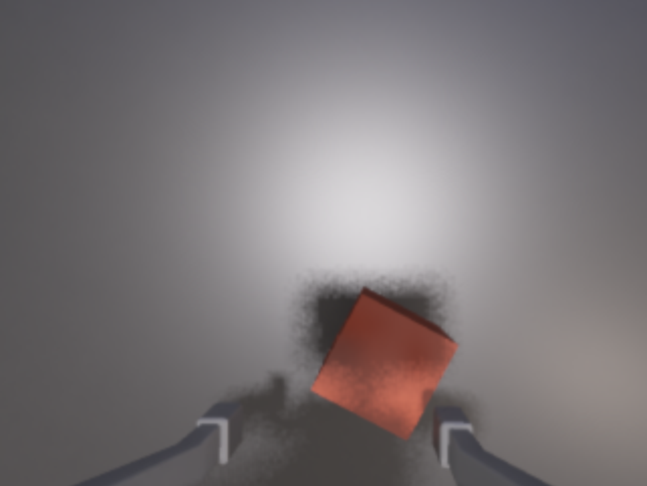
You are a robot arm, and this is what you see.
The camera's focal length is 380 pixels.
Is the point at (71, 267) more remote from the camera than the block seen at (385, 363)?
Yes
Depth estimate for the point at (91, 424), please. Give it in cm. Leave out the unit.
24.2
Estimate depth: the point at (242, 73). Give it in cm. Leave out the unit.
23.9
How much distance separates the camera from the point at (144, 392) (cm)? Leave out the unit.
23.9
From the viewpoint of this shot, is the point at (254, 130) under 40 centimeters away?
Yes
